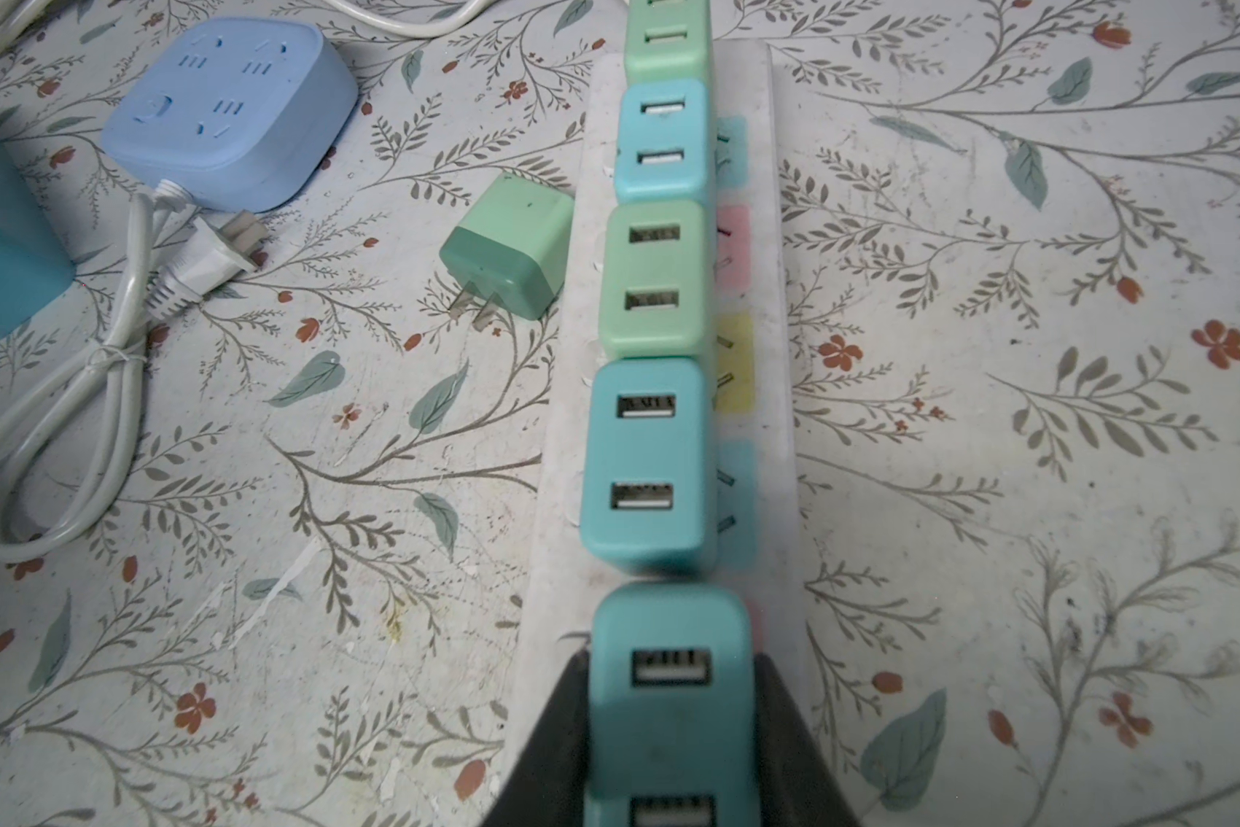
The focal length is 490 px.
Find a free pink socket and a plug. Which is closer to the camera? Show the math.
Free pink socket: at (735, 241), depth ≈ 17.1 cm
Plug: at (673, 763), depth ≈ 7.1 cm
Comparison: 7.1 < 17.1
Answer: plug
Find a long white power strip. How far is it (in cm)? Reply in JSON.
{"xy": [760, 545], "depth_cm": 13.2}
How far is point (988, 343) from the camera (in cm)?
18.0
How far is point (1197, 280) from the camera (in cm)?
17.9
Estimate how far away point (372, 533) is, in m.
0.18
